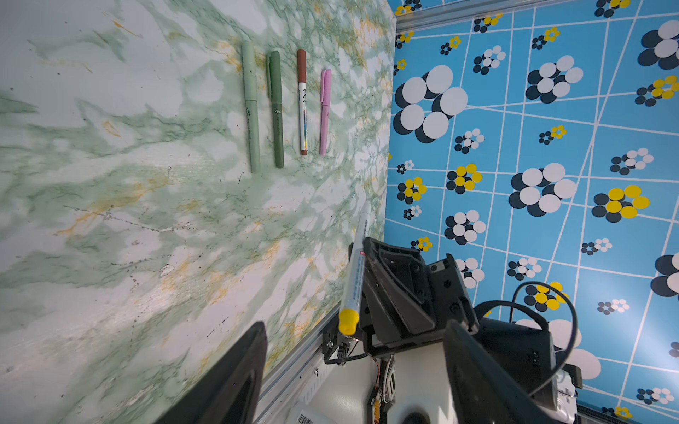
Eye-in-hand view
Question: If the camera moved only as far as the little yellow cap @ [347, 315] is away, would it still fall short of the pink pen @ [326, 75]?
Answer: yes

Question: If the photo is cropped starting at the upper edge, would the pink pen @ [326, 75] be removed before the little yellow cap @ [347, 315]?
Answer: yes

